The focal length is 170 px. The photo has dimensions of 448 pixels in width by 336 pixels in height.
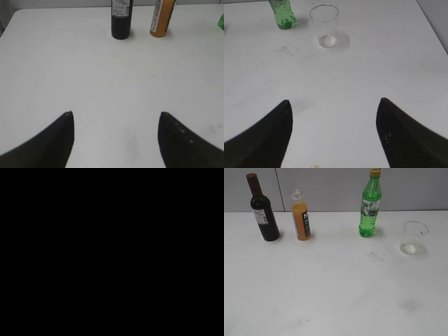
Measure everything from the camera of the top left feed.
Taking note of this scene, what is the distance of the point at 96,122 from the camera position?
1.109 ft

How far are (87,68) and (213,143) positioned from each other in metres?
0.312

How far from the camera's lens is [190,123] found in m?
0.337

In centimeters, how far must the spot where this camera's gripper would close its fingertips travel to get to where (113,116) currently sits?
23.1

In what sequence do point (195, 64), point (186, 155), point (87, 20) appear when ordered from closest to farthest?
point (186, 155)
point (195, 64)
point (87, 20)

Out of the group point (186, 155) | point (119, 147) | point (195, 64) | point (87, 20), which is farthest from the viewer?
point (87, 20)

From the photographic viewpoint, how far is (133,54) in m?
0.474

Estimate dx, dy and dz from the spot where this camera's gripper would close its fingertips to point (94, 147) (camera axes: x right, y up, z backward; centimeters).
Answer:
(-3.6, -8.9, -18.6)

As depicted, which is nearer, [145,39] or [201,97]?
[201,97]

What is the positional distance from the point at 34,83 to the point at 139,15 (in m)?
0.417

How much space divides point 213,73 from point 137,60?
0.186 m

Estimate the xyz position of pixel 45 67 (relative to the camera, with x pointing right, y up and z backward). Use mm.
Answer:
(-172, 30, -440)

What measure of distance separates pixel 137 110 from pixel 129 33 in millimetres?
268

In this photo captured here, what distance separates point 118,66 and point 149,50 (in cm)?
11.1

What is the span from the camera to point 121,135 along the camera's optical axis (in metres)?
0.321

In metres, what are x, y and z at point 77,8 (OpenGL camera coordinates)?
(-0.132, 0.260, -0.635)

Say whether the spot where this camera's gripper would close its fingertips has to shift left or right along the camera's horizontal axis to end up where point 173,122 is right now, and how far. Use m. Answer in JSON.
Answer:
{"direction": "right", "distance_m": 0.032}

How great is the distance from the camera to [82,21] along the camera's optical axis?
58.5cm

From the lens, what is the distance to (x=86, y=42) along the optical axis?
50.8 cm

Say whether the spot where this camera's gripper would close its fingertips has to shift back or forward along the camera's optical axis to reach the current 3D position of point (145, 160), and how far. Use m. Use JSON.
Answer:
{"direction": "forward", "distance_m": 0.171}

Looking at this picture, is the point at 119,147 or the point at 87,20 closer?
the point at 119,147

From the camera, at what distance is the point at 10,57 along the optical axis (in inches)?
18.18

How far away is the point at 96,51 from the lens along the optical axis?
48.4 cm

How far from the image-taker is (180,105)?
1.194 feet

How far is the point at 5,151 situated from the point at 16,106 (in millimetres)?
92

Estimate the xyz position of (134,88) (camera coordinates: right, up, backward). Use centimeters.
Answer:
(5.0, -2.1, -39.4)

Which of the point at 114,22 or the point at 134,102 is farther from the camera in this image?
the point at 114,22
